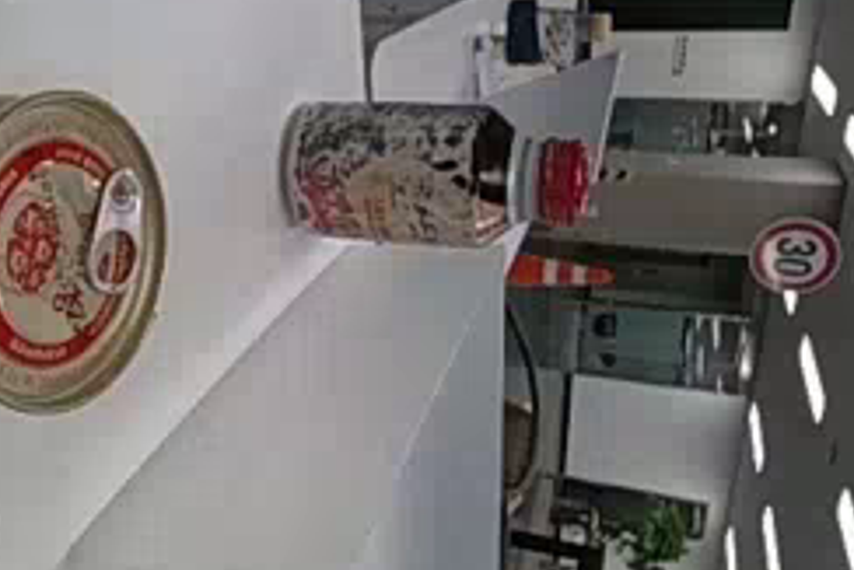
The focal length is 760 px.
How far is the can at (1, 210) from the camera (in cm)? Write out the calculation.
Actual span: about 6.6 cm
Opposite edges: (1, 96), (1, 400)
Span in pixels = 400 - 96 = 304 px
Depth = focal length * actual span / span in pixels = 760 * 6.6 / 304 = 16.5 cm
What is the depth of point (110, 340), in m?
0.198
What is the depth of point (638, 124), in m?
9.929
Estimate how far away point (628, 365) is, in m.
11.393
